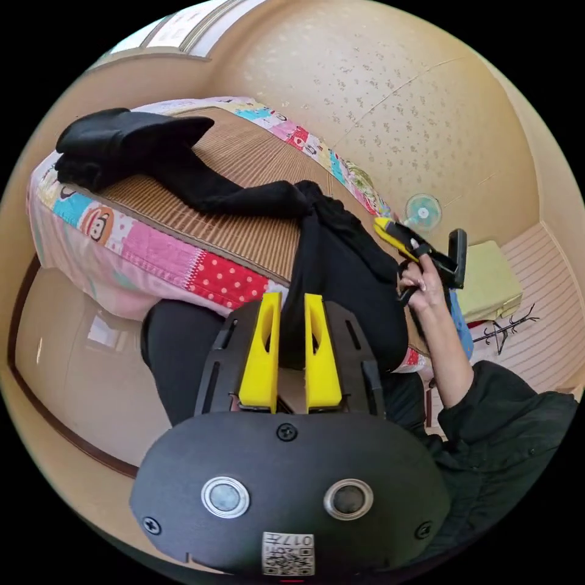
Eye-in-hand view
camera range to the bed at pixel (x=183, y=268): 0.21 meters
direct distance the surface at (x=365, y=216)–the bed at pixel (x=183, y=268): 0.93 meters
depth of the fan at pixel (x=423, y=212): 1.26 meters
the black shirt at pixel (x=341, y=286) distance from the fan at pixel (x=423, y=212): 1.67 meters
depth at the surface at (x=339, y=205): 0.56 meters
